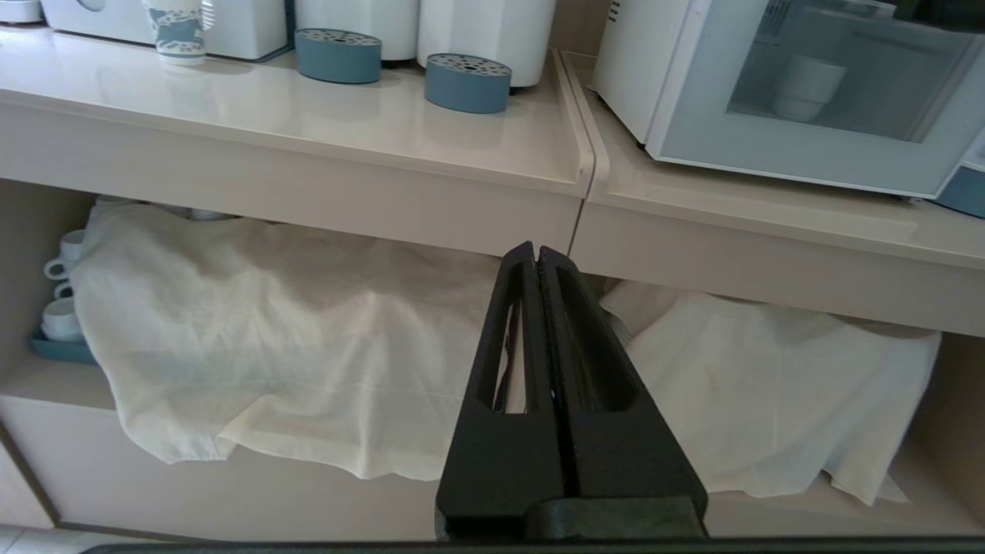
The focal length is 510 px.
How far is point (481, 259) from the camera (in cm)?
86.1
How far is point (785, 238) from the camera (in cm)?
54.5
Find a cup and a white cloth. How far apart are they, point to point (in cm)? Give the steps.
Cup: at (59, 266), depth ≈ 85.0 cm
White cloth: at (282, 335), depth ≈ 78.5 cm
Offset across the image ≈ 42.3 cm
Depth offset = 85.0 − 78.5 = 6.5 cm
Straight-line distance = √(offset across the image² + depth offset²) = √(42.3² + 6.5²) = 42.8 cm
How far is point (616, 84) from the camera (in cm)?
74.7
